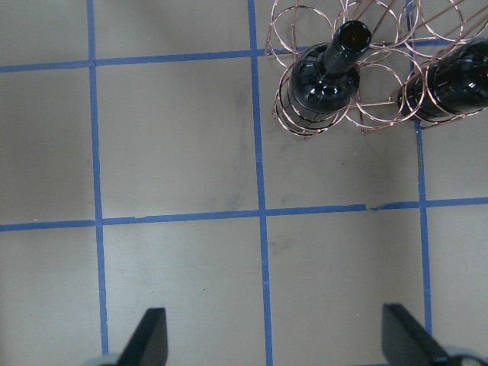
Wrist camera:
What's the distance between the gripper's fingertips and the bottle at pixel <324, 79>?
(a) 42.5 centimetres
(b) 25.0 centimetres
b

